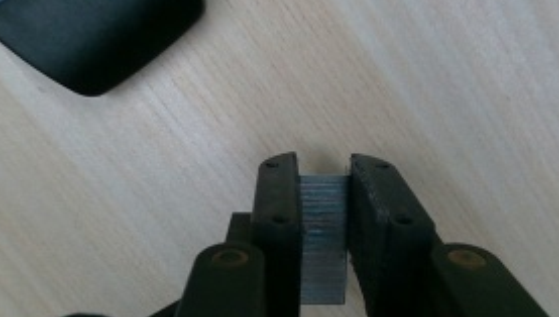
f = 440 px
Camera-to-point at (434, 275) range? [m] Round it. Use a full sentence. The point at (434, 275) sits 0.07 metres from the camera.
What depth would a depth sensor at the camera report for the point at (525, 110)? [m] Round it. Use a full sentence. The point at (525, 110) sits 0.11 metres from the camera.
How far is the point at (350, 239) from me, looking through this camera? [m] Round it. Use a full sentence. The camera depth at the point at (350, 239) is 0.10 metres.
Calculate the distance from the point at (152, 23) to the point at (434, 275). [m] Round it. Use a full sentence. The straight-line distance between the point at (152, 23) and the point at (434, 275) is 0.08 metres.
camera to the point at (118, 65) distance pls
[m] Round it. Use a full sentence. The estimated depth of the point at (118, 65) from the camera is 0.11 metres.
